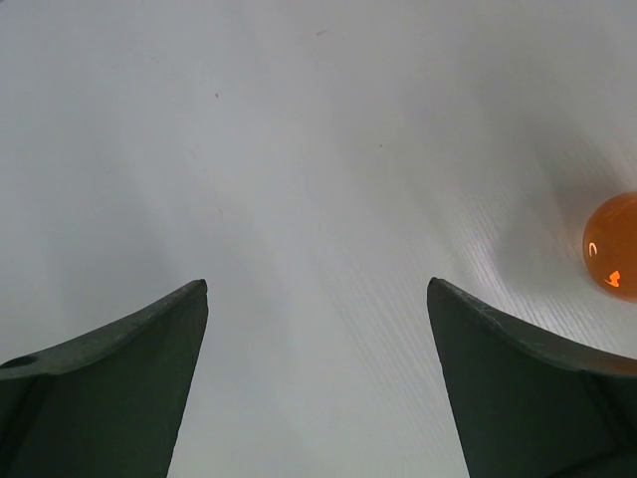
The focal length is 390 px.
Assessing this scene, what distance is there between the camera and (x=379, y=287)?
12.47 inches

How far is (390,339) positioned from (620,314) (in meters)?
0.182

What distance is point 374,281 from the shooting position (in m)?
0.317

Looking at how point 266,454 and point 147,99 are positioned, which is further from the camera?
point 147,99

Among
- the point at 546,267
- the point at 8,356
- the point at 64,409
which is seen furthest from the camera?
the point at 8,356

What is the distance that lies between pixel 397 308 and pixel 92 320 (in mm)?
259

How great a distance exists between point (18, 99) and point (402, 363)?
408mm

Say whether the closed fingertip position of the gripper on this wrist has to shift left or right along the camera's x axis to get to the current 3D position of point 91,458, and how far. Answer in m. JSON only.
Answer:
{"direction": "left", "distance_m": 0.044}

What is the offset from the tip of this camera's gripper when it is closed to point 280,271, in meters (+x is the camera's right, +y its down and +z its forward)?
(-0.033, 0.006, 0.173)

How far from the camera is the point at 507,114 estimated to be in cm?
31.9

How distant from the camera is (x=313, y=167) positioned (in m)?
0.326

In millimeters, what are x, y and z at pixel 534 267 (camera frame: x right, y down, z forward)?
(171, 20, 310)

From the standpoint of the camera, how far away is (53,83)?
34.5 centimetres

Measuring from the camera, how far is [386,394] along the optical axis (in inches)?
12.26

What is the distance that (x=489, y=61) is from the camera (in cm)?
32.2

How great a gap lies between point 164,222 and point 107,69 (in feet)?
0.488

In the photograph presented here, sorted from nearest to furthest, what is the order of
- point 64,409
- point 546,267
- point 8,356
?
1. point 64,409
2. point 546,267
3. point 8,356

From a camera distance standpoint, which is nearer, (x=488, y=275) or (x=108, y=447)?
(x=108, y=447)

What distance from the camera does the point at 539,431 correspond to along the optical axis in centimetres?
7.4

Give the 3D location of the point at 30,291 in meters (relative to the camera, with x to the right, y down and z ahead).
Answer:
(-0.254, 0.043, 0.335)

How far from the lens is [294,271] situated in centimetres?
32.2

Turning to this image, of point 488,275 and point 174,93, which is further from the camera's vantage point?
point 174,93

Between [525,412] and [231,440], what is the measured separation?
29.3cm

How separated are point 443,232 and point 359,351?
118mm

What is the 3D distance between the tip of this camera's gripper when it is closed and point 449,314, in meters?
0.050

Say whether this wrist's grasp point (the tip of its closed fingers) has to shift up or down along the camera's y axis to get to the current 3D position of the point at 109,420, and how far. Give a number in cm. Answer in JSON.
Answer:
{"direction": "down", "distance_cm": 2.0}

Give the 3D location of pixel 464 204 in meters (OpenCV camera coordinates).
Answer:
(0.116, -0.031, 0.316)
